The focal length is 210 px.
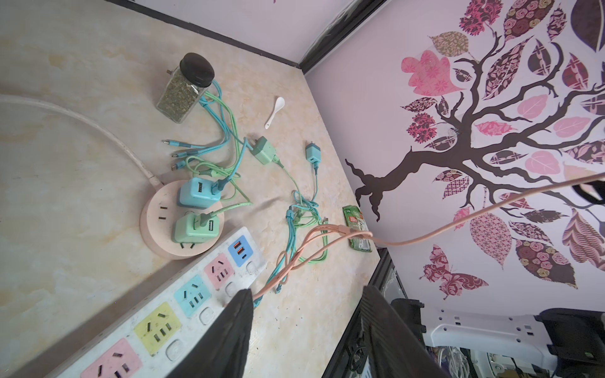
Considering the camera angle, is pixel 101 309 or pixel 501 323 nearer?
pixel 101 309

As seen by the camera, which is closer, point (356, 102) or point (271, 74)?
point (271, 74)

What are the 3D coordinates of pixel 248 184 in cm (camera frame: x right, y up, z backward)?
(-11.6, -0.9, -42.3)

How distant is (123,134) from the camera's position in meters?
0.292

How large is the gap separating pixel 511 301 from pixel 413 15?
0.849 metres

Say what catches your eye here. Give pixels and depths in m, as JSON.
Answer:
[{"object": "white power strip", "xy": [164, 311], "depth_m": 0.239}, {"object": "round socket", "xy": [153, 235], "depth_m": 0.255}]

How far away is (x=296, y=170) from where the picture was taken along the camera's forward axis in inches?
21.89

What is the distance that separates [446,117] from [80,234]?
0.807 m

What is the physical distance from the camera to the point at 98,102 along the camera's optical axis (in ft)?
0.926

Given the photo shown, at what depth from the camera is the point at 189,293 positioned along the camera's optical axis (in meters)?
0.262

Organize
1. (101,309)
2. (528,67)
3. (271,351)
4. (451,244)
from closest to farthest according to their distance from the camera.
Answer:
(101,309)
(271,351)
(528,67)
(451,244)

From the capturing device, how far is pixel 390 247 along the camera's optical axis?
0.802 m

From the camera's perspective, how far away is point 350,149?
81.2cm

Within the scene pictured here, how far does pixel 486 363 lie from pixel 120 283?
61.72 inches

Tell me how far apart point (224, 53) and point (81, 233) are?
1.415ft

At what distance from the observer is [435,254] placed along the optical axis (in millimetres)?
718

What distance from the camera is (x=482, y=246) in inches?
25.29

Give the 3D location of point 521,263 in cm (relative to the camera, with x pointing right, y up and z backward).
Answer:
(61.2, -22.4, -59.9)
